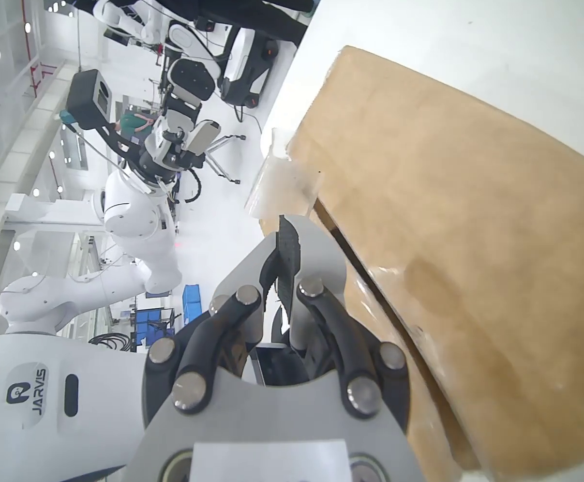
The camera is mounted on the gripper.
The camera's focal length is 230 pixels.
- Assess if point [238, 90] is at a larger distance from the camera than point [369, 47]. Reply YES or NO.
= YES
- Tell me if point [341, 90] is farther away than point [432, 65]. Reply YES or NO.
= NO
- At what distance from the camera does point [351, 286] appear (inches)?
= 7.1
